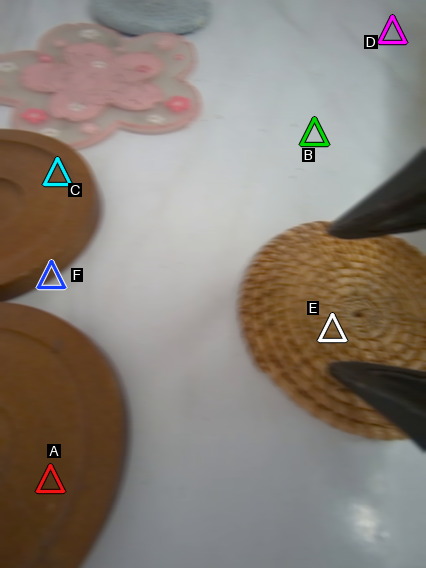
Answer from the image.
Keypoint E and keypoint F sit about 5 inches from each other.
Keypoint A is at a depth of 3 inches.
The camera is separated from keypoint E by 4 inches.
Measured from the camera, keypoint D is 11 inches away.
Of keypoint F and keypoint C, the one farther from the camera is keypoint C.
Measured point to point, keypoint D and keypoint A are 18 inches apart.
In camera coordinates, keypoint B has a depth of 7 inches.
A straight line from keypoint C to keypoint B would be 6 inches long.
